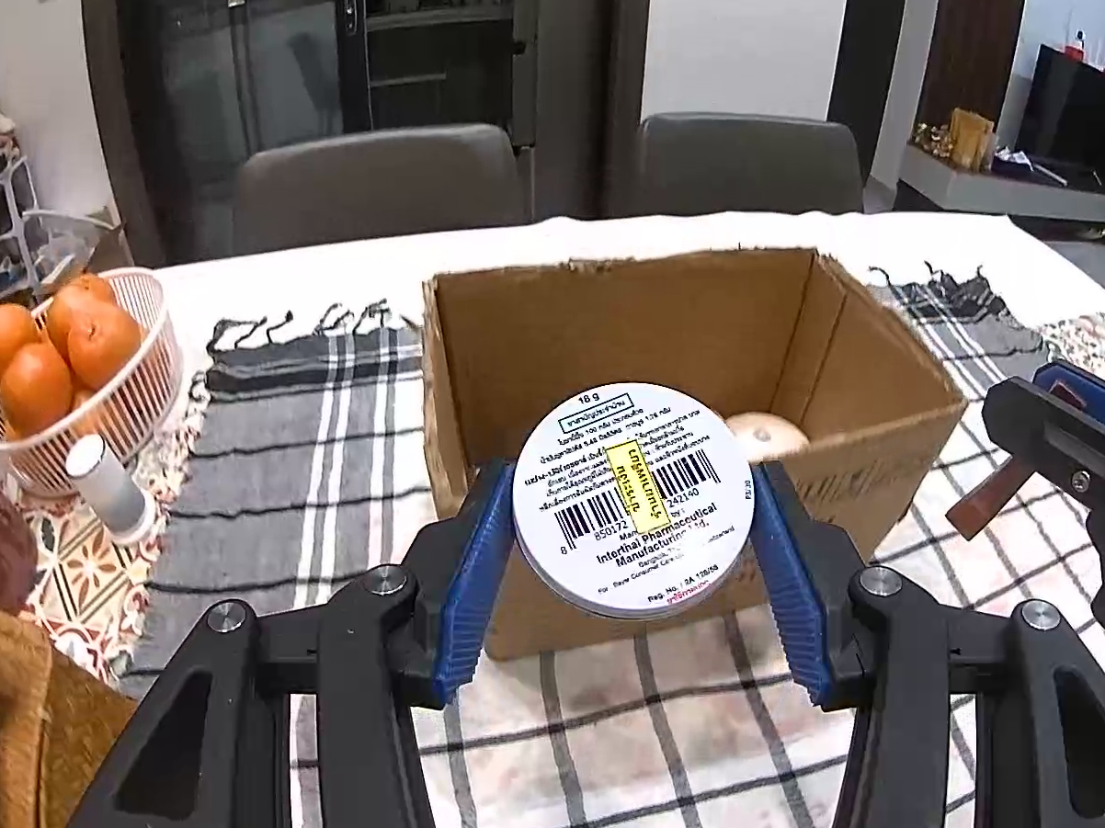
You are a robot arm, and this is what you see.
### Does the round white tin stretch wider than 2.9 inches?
no

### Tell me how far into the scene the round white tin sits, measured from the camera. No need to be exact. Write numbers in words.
four inches

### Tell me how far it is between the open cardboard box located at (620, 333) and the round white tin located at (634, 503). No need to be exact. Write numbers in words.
nine inches

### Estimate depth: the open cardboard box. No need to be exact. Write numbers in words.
thirteen inches

